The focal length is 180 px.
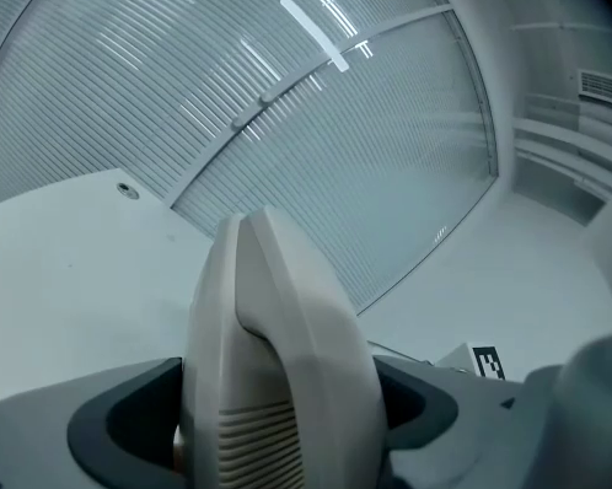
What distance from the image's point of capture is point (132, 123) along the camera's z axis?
35.5 centimetres

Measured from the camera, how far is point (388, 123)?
656mm

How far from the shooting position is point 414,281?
40.89 inches

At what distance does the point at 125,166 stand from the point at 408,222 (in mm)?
1170

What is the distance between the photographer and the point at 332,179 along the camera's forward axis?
677 mm

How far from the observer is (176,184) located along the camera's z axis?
47.0 centimetres

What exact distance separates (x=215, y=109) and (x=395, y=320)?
123.9 cm

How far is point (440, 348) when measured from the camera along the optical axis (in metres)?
0.800

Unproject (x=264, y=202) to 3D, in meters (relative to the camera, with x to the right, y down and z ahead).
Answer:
(-0.139, -0.148, 0.626)

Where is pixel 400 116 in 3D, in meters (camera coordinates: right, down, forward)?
(0.385, -0.517, 0.657)

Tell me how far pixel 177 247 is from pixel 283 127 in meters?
0.477

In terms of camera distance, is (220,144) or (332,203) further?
(332,203)

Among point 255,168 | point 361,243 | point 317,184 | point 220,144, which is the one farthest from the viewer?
point 361,243

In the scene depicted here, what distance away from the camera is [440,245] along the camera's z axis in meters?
1.072

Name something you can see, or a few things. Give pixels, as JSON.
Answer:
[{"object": "handset", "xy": [278, 410]}]

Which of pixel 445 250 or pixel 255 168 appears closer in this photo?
pixel 255 168

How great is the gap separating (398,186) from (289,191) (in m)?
0.495

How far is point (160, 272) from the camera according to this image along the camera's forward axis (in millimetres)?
288
